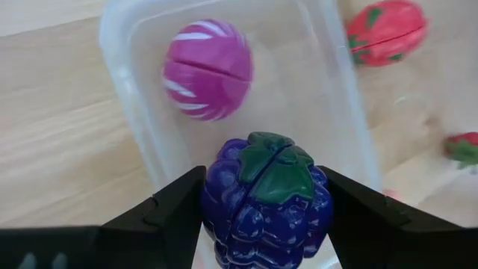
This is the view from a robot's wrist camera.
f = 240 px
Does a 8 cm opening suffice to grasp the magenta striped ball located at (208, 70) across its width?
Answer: Yes.
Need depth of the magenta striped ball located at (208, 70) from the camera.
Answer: 0.119 m.
